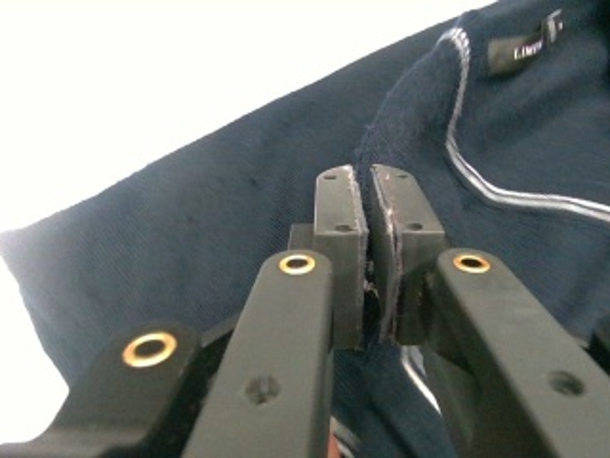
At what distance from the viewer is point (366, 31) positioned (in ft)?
1.03

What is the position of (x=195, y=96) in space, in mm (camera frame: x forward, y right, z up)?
(262, -67, 82)

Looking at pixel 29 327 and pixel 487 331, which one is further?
pixel 29 327

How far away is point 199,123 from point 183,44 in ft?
0.27

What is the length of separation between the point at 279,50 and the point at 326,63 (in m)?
0.04

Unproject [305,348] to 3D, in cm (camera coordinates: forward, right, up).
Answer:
(6.2, 0.0, -1.8)

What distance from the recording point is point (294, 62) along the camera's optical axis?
286mm

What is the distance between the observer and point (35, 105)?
0.25 m

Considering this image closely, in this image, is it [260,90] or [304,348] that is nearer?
[304,348]

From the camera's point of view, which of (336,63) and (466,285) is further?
(336,63)

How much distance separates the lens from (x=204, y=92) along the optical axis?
10.40 inches

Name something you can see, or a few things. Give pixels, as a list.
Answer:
- vest (553,144)

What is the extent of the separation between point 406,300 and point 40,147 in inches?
8.85

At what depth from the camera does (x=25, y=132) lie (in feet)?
0.79

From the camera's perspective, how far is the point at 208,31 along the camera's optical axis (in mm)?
306

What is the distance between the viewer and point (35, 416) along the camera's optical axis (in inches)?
6.12

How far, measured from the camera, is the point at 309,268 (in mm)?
81
